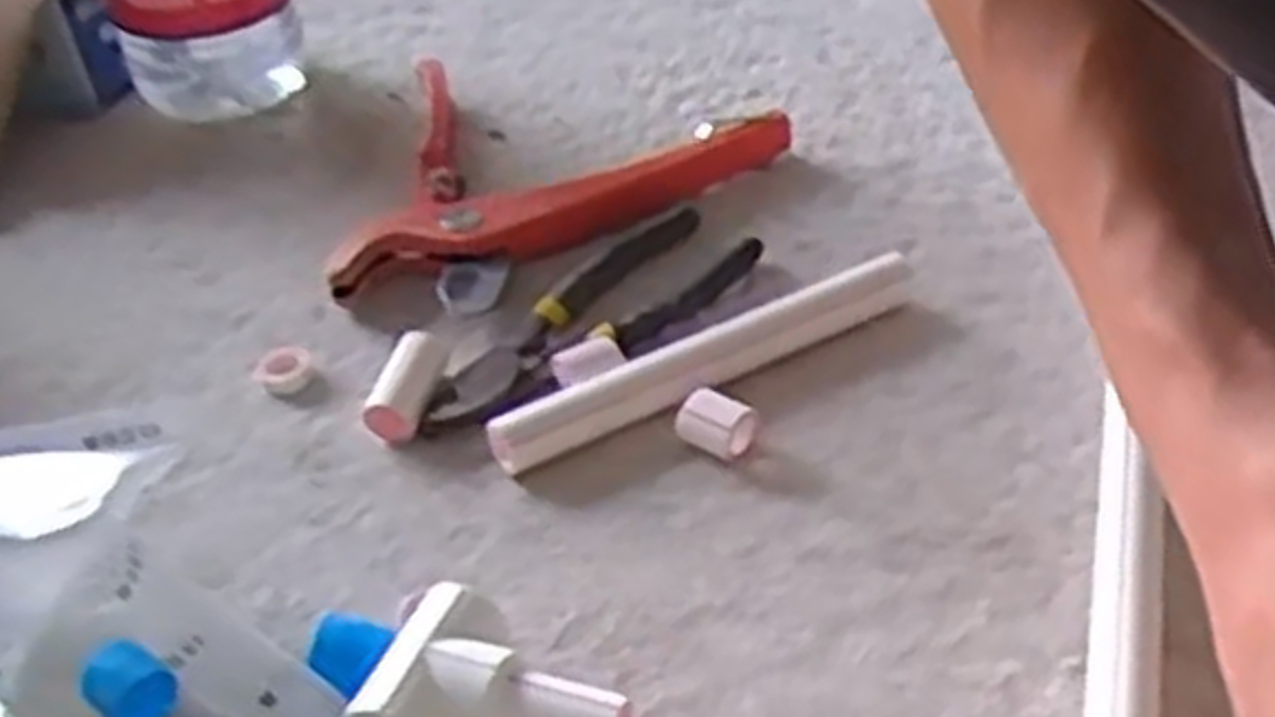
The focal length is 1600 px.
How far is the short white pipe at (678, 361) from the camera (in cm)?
60.6
